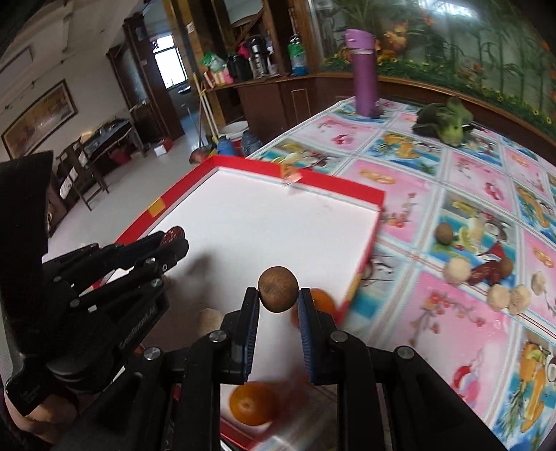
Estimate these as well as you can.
Prompt: What is the depth value of the spot at pixel x=349, y=161?
Response: 32.2 centimetres

Prompt: Tell me how far it is between the spot at pixel x=181, y=263 and the spot at pixel x=439, y=230.
Response: 27.6 centimetres

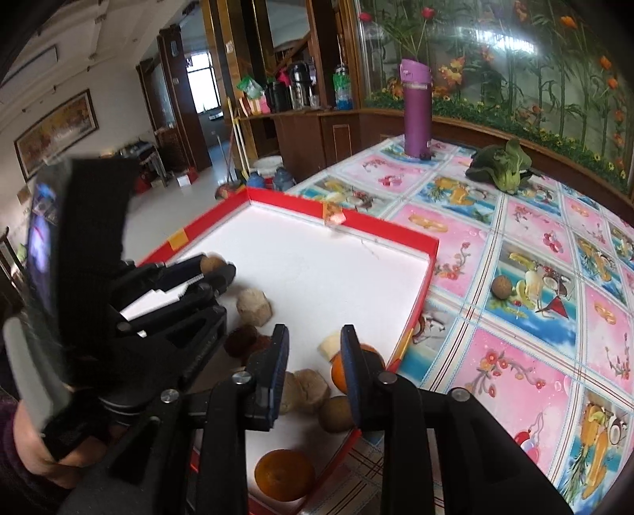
Prompt: What is the depth value of the spot at pixel x=275, y=66?
Response: 153.8 centimetres

Prompt: Tell me how far it is between the spot at pixel x=414, y=168 and the spot at pixel x=293, y=397.
Response: 44.9 centimetres

